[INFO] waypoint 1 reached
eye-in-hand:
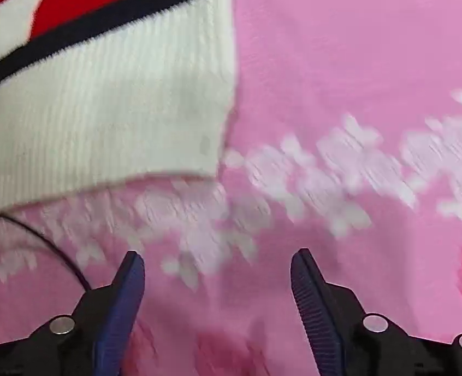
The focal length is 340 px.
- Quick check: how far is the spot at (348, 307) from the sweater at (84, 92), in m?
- 0.209 m
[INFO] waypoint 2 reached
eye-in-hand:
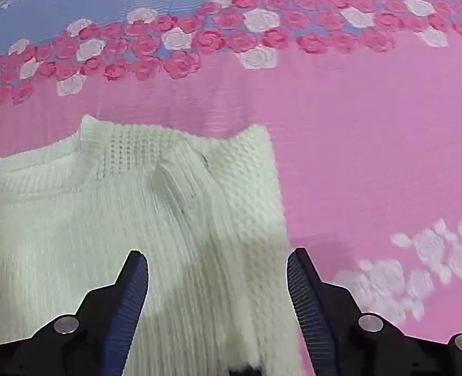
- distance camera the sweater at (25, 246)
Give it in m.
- 0.217 m
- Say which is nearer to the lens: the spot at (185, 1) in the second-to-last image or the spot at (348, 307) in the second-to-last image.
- the spot at (348, 307) in the second-to-last image
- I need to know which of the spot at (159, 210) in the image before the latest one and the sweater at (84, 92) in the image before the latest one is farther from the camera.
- the sweater at (84, 92) in the image before the latest one
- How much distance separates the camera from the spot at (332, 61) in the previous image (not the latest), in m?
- 0.178 m
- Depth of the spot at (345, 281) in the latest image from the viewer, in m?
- 0.197 m
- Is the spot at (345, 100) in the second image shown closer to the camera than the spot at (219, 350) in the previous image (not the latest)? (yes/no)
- no
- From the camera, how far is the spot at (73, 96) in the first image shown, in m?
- 0.213 m
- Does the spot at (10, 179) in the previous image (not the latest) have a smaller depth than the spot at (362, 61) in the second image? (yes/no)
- yes
